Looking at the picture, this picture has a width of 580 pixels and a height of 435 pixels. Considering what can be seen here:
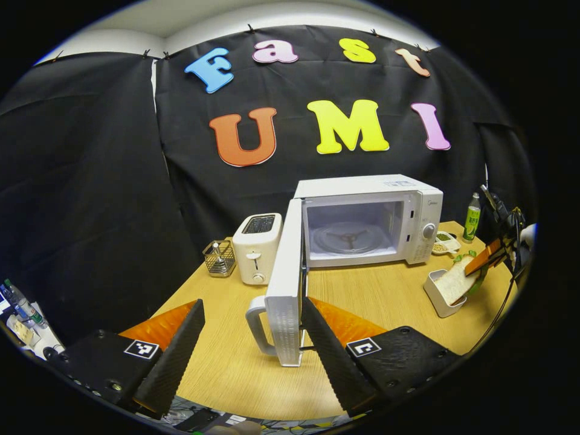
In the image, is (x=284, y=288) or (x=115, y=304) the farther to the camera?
(x=115, y=304)

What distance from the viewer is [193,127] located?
678 mm

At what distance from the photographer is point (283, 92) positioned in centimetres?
66.9

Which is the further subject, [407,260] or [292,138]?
[292,138]

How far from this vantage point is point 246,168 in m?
0.759

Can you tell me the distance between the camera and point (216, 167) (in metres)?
0.743

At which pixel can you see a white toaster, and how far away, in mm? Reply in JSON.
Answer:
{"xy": [255, 248], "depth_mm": 432}

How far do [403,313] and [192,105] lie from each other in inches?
42.98

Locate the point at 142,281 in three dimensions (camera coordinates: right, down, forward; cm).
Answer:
(-60.0, 30.9, 59.1)

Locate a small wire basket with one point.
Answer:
(219, 258)

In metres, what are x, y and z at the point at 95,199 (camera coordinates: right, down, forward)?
(-0.675, -0.081, 0.415)

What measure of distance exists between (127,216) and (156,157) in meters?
0.312

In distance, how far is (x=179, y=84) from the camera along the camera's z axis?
0.595 meters

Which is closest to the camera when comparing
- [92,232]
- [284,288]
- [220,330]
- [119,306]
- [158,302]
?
[284,288]

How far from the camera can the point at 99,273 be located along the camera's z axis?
41.6 cm

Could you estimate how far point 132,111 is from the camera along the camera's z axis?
1.590ft

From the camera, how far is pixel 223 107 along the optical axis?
670mm

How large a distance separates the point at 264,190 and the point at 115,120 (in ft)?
2.428

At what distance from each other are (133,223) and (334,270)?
2.438ft
